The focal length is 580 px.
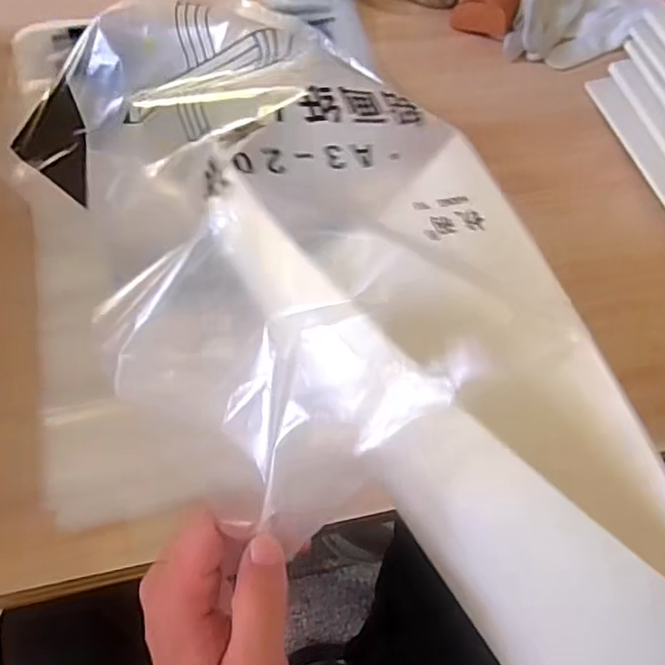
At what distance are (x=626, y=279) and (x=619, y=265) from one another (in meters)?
0.015

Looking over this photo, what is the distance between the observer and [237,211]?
0.270 metres

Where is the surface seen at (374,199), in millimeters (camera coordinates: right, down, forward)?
(23, -69, 308)

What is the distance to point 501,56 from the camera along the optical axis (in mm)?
627

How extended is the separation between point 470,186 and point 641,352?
235mm

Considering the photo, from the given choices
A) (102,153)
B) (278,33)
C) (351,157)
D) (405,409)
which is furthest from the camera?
(102,153)

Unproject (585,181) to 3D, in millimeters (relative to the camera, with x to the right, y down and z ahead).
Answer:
(238, -141, 542)

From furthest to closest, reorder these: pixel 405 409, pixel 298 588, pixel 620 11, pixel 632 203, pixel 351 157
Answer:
pixel 298 588
pixel 620 11
pixel 632 203
pixel 351 157
pixel 405 409

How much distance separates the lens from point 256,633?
9.03 inches

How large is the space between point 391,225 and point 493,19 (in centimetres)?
41.7

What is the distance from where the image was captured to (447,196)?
1.096 ft

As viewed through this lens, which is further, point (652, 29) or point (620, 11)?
point (620, 11)

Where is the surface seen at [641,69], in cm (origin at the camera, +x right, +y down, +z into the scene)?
(29.3, -24.8, 55.0)

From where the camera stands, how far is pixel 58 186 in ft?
1.475

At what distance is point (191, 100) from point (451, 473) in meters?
0.286

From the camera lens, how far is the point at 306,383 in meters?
0.256

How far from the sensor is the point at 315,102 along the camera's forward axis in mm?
312

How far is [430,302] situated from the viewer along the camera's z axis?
28.9 centimetres

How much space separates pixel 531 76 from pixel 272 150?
442 millimetres

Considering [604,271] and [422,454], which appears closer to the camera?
[422,454]

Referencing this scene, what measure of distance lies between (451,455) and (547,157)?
1.336ft

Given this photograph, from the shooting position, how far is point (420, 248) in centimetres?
30.1

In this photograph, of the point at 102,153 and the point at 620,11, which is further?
the point at 620,11
